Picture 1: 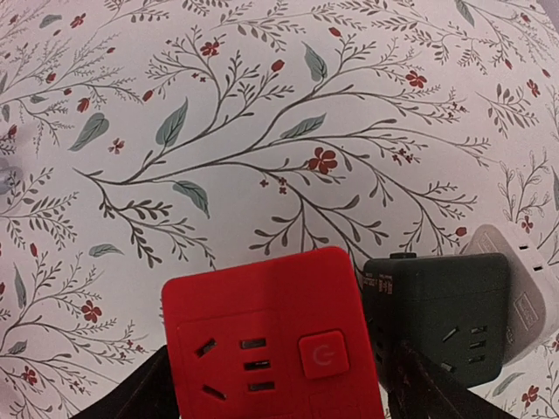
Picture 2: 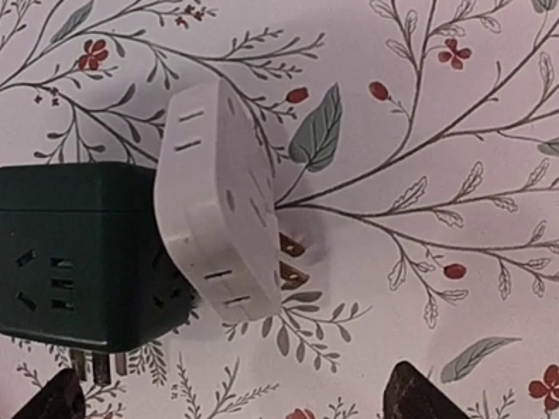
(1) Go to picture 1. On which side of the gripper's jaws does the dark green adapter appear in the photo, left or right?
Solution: right
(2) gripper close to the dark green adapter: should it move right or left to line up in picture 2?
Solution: left
